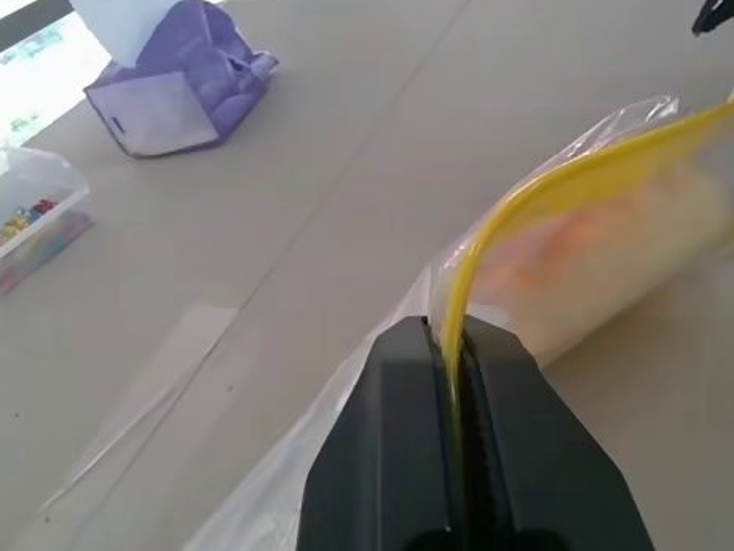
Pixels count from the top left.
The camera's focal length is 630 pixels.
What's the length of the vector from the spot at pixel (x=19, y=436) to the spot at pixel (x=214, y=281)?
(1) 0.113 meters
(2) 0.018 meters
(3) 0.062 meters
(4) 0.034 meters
(1) 0.113 meters
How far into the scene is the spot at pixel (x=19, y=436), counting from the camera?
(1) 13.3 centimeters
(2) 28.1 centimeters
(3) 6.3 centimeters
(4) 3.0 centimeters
(2) 28.1 centimeters
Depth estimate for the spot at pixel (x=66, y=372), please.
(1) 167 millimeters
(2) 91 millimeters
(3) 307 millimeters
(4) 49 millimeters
(3) 307 millimeters
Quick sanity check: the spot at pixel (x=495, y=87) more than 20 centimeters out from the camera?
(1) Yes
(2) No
(1) Yes
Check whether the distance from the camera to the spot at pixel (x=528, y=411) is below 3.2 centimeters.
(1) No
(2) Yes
(1) No
